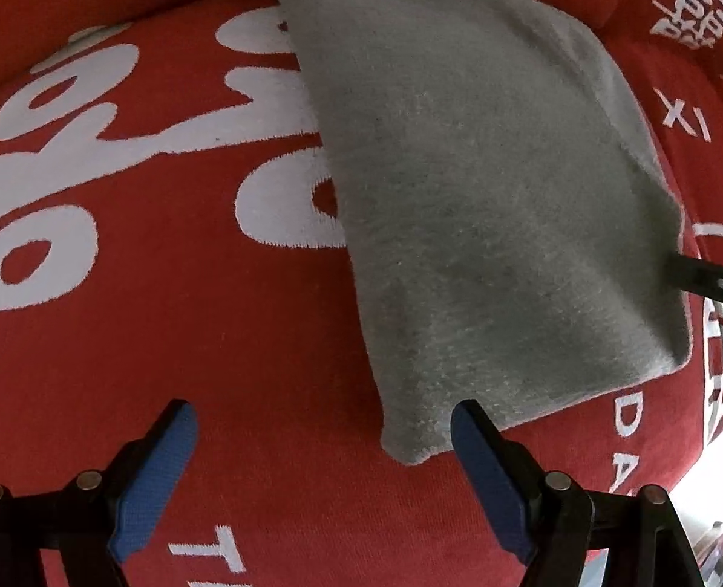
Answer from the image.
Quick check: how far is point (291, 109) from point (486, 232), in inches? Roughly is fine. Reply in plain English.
The distance from point (291, 109) to point (486, 232) is 5 in.
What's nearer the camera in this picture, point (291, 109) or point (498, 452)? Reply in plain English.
Checking point (291, 109) against point (498, 452), the one with less depth is point (498, 452).
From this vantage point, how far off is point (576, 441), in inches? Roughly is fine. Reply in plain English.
From the lens, point (576, 441) is about 7 in away.
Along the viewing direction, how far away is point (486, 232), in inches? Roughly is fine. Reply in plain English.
The range from the camera to point (486, 232) is 7 in.
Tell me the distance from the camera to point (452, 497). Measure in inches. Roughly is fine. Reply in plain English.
The camera sees point (452, 497) at a depth of 7 in.
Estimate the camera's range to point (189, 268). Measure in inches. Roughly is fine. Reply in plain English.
As far as I can tell, point (189, 268) is 7 in from the camera.
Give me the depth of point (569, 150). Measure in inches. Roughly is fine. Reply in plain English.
Seen from the camera, point (569, 150) lies at a depth of 8 in.
